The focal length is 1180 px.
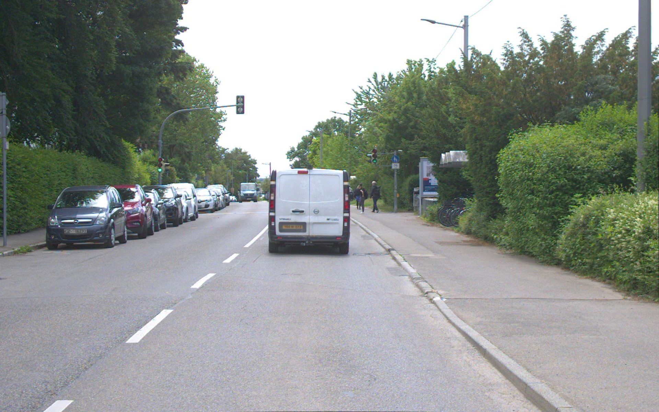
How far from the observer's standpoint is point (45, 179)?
36.8 m

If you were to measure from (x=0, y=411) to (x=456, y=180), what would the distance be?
4087 cm

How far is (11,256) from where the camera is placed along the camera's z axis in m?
26.2

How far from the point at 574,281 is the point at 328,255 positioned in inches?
321

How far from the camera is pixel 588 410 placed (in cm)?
771

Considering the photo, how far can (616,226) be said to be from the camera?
59.2 feet

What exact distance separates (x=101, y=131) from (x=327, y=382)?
4245 centimetres

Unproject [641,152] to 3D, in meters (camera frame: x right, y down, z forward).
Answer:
(6.23, -0.98, 23.31)

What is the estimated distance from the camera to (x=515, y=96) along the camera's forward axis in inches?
1254

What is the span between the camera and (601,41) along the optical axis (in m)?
30.7

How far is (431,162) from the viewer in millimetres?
59639

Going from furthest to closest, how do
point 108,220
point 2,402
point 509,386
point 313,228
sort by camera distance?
point 108,220 > point 313,228 > point 509,386 > point 2,402

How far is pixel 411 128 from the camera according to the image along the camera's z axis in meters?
68.7

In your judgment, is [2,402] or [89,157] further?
[89,157]

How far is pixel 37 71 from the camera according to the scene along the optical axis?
4153 cm

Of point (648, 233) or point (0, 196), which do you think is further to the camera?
point (0, 196)

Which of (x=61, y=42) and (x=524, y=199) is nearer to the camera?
(x=524, y=199)

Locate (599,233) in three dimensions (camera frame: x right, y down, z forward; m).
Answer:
(4.56, 0.54, 19.67)

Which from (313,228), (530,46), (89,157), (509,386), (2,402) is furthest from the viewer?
(89,157)

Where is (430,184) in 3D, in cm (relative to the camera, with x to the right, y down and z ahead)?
(526, -86, 5966)

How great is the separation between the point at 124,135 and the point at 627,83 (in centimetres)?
2925

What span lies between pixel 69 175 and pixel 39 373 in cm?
3292

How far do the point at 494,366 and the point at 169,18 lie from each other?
45964 millimetres
